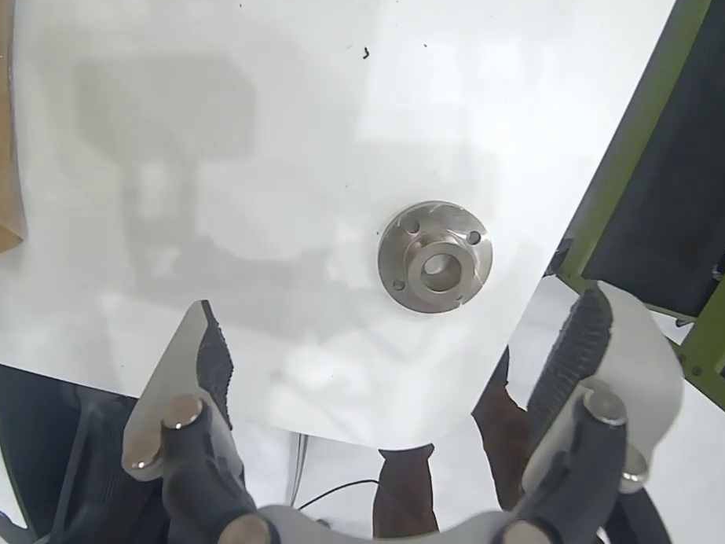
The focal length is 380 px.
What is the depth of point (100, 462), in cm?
62.6
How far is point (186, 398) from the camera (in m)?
0.086
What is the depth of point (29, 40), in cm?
14.3
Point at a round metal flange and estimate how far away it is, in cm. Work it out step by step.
Position in the image: (434, 257)
Opposite edges: (378, 257), (492, 257)
Size in pixels = 492 - 378 = 114 px
Actual size ~ 5.6 cm
Distance = focal length * actual size / size in pixels = 380 * 5.6 / 114 = 18.7 cm
